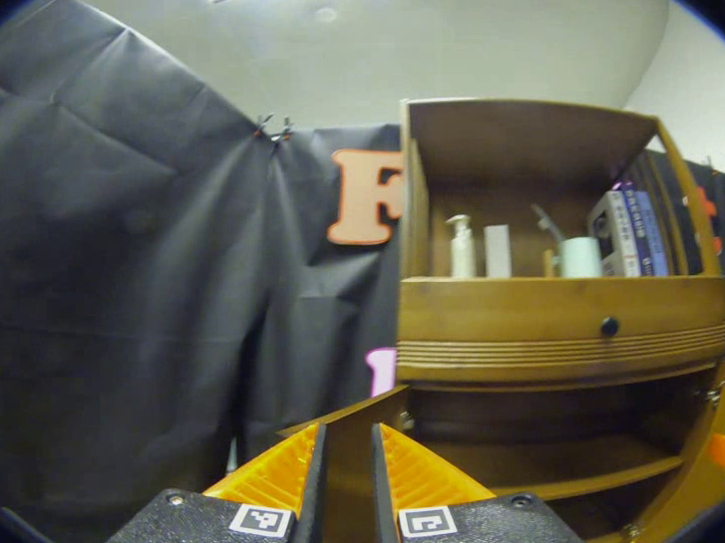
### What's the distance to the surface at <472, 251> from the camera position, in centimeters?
63.8 centimeters

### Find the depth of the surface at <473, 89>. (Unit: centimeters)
160.5 centimeters

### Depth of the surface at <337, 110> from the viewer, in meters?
1.844 meters

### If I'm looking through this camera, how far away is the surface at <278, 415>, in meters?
0.633 meters

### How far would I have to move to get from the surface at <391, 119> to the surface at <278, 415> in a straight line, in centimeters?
190.8 centimeters

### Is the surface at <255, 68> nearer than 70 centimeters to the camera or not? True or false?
False

